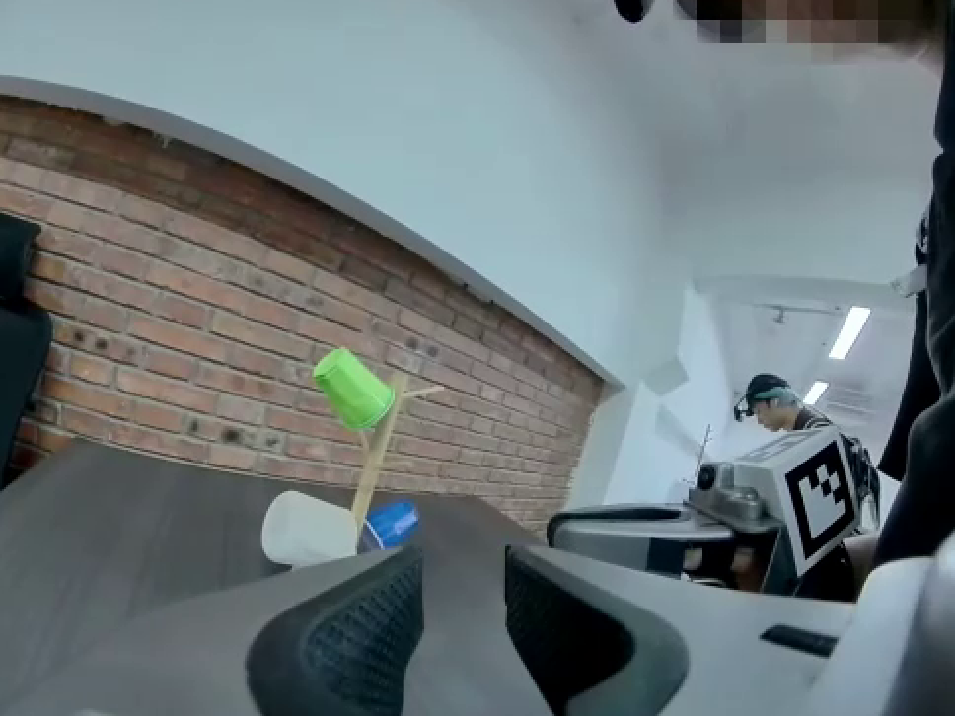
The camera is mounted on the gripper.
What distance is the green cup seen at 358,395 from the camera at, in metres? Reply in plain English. The z-distance from the camera to the green cup seen at 358,395 is 0.322 m.
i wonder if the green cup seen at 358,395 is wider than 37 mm Yes.
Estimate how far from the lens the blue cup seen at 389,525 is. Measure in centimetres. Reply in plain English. The camera sees the blue cup seen at 389,525 at a depth of 40.6 cm.
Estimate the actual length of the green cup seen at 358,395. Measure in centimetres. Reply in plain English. Along its longest axis, the green cup seen at 358,395 measures 9.2 cm.
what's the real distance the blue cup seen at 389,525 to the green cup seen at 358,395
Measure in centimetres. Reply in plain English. A straight line from the blue cup seen at 389,525 to the green cup seen at 358,395 would be 20.4 cm long.
